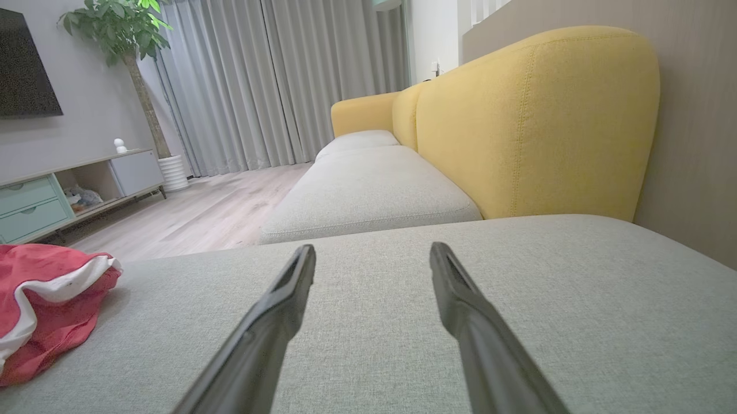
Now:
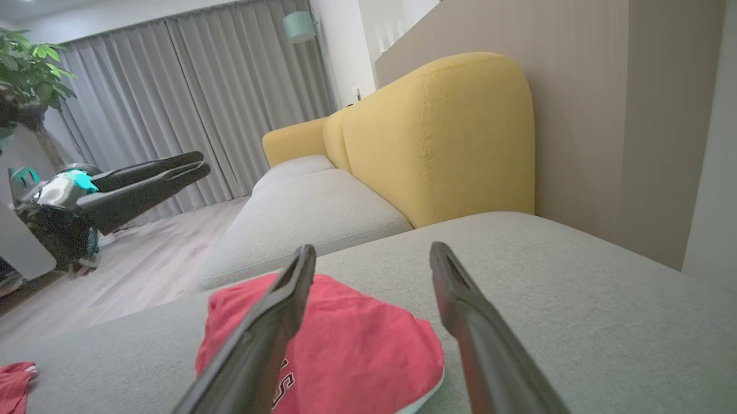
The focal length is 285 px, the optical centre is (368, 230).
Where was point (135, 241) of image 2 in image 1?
[205, 189]
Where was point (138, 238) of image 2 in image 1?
[208, 187]
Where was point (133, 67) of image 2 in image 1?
[223, 24]
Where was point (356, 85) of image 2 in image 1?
[436, 60]
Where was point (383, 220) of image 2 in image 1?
[453, 204]
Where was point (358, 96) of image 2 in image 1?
[436, 72]
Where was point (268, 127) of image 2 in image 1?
[338, 97]
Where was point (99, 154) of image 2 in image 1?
[184, 105]
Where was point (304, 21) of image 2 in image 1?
out of view
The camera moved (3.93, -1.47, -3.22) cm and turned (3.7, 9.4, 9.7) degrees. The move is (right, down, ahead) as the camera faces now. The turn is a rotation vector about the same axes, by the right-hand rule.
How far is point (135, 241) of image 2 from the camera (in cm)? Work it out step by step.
Same point in image 1: (205, 189)
Lens distortion: small
Corrected for the turn = (205, 189) rotated by (-3.7, -9.4, -9.7) degrees = (133, 239)
Shift in x = 133 - 135 = -2 px, too small to triangulate
Depth ≈ 272.4 cm
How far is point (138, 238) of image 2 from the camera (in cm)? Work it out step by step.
Same point in image 1: (208, 187)
Lens distortion: small
Corrected for the turn = (208, 187) rotated by (-3.7, -9.4, -9.7) degrees = (137, 237)
Shift in x = 137 - 138 = -1 px, too small to triangulate
Depth ≈ 278.5 cm
